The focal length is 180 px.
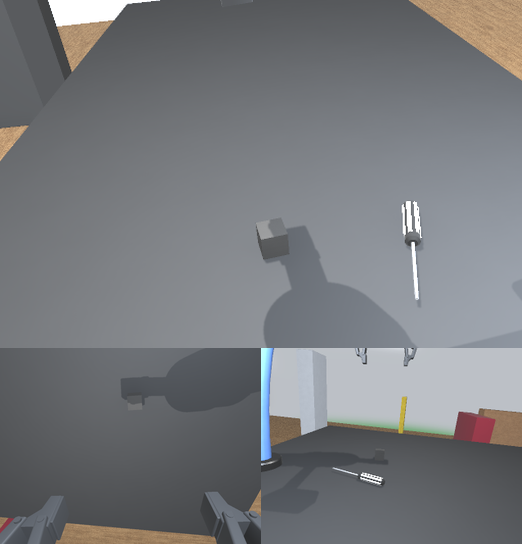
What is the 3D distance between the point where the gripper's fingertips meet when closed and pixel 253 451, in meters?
0.41

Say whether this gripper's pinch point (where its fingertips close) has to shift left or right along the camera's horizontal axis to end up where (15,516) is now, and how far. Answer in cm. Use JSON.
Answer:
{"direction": "left", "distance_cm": 38.0}

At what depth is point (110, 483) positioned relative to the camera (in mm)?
493

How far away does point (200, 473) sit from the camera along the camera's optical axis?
0.46 meters

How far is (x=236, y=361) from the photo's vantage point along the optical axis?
337 mm

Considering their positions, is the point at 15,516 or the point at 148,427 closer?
the point at 148,427

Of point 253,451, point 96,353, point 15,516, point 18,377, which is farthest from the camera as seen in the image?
point 15,516

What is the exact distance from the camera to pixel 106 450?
44.3 cm

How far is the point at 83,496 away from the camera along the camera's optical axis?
1.707 ft

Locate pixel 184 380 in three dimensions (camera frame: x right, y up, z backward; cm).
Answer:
(10.9, 13.3, -35.8)

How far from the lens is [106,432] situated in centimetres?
42.0

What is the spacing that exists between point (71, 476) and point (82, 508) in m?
0.13

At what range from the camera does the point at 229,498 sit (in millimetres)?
500

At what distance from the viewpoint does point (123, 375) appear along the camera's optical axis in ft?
1.17

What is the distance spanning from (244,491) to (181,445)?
0.24m

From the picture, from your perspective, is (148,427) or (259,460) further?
(259,460)

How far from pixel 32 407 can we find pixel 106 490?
11.22 inches

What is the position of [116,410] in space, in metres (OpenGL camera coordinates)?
(-0.032, 0.078, -0.394)

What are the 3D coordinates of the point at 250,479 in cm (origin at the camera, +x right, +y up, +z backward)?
(31.8, -8.8, -46.7)

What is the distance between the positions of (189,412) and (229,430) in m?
0.11

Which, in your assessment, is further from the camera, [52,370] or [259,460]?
[259,460]

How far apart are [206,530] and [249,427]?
14.19 inches

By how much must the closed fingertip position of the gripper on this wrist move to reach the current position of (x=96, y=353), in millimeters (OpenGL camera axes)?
(-69, 225, -202)

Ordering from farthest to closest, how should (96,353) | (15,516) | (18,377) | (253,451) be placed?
(15,516)
(253,451)
(18,377)
(96,353)

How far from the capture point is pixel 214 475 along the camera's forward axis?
465mm

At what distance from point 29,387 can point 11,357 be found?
6.2cm
